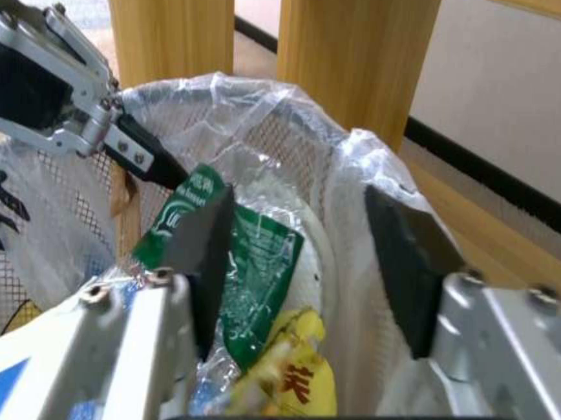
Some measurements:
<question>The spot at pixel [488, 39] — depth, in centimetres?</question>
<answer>It's 75.2cm away.</answer>
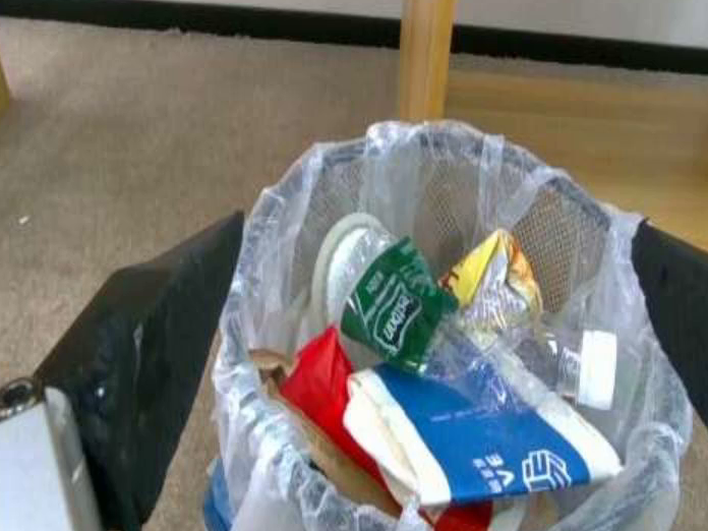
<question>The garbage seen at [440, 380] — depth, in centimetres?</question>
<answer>It's 28.7cm away.</answer>
